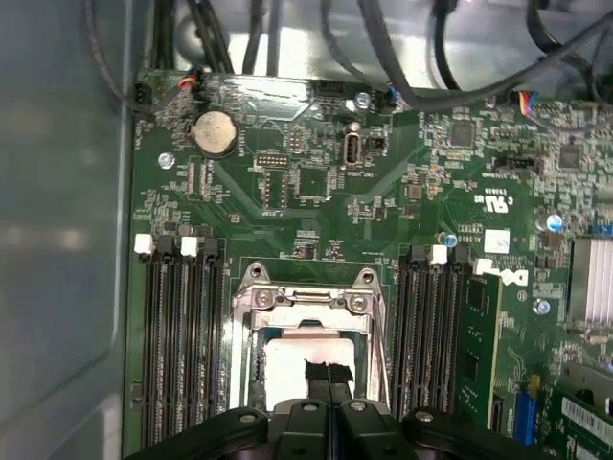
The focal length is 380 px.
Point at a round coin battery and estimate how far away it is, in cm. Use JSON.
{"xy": [215, 132], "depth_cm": 18.3}
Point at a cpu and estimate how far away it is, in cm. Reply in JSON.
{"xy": [285, 368], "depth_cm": 18.1}
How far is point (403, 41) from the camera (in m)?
0.20
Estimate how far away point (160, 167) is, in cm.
18.8
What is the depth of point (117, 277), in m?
0.18
